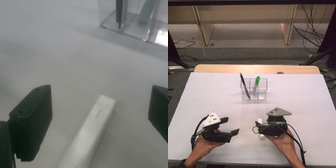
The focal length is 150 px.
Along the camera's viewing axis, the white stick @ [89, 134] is 132 millimetres out.
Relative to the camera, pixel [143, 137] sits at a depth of 147 millimetres.
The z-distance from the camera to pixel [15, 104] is 185 millimetres.
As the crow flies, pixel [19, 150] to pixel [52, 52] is 182 millimetres.
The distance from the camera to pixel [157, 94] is 86 millimetres.
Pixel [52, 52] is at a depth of 231 millimetres.
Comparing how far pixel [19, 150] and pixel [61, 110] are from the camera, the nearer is pixel [19, 150].
